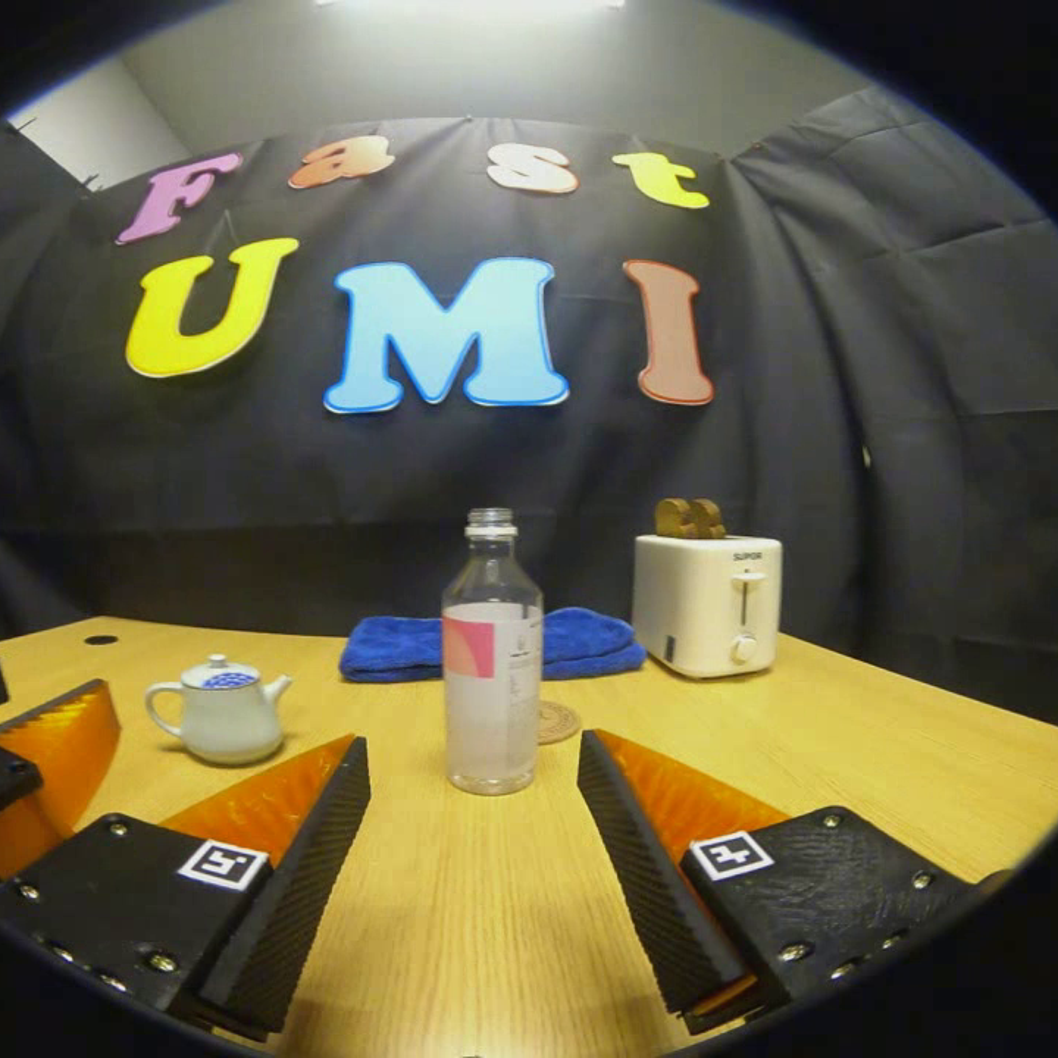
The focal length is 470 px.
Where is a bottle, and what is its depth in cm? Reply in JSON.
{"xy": [492, 597], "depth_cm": 25.3}
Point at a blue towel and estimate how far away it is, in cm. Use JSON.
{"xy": [394, 648], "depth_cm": 51.6}
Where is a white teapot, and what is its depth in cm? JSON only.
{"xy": [231, 707], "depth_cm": 28.1}
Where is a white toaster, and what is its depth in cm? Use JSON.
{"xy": [707, 582], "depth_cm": 43.2}
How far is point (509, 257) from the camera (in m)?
0.671
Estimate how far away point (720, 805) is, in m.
0.085
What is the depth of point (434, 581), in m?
0.686
